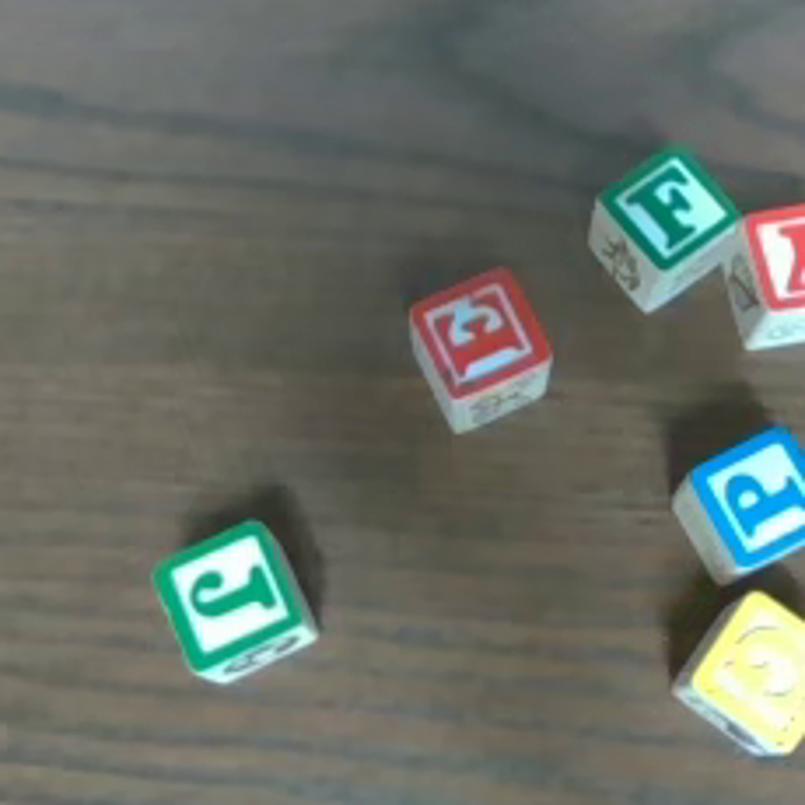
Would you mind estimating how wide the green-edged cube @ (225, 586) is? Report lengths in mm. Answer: 32
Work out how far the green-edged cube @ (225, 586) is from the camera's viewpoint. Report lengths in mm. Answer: 284
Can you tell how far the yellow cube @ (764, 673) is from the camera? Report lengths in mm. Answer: 283
